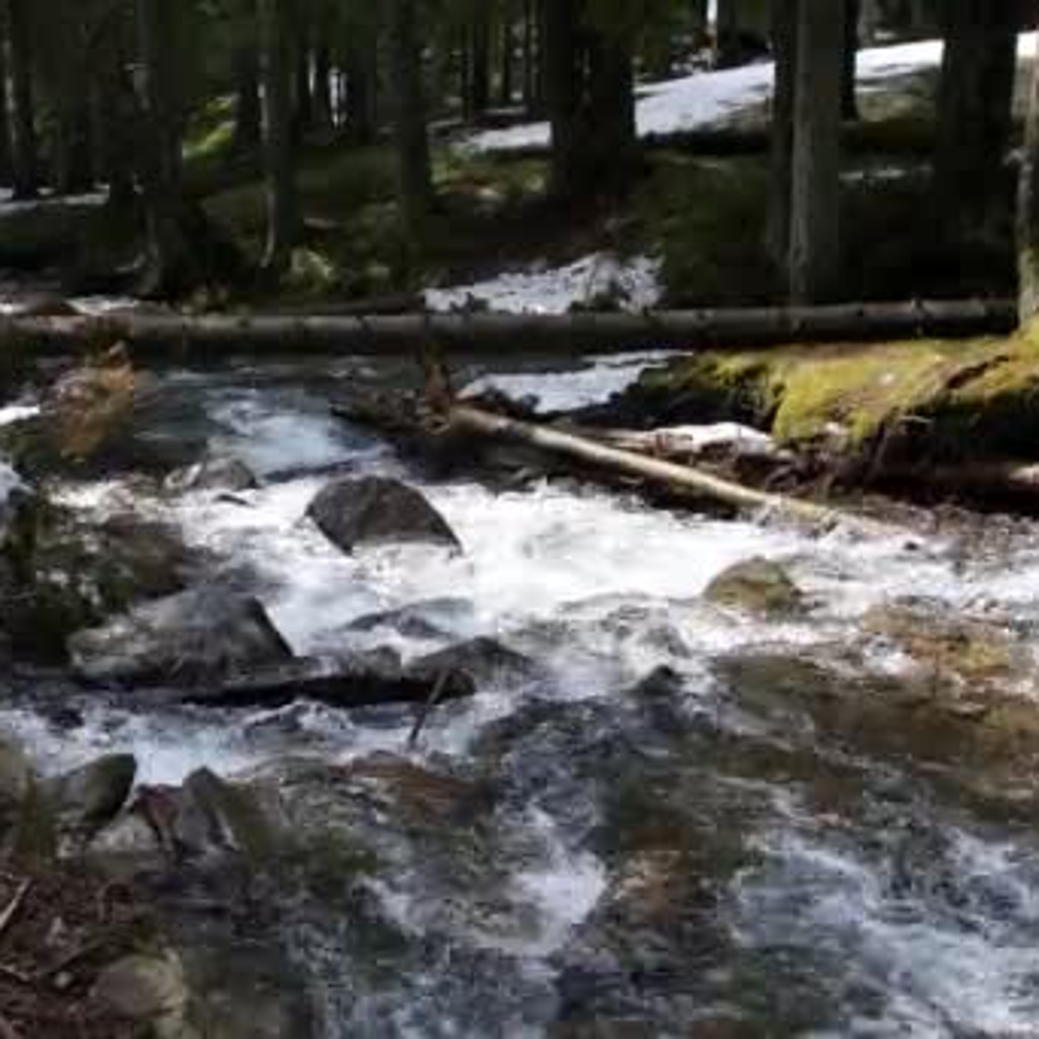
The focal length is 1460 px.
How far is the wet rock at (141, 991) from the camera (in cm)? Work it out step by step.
Edges: (93, 992), (189, 992)
Real size ≈ 31.2 cm
Size in pixels = 189 - 93 = 96 px
Distance from the camera = focal length · real size / size in pixels = 1460 · 31.2 / 96 = 474.5 cm
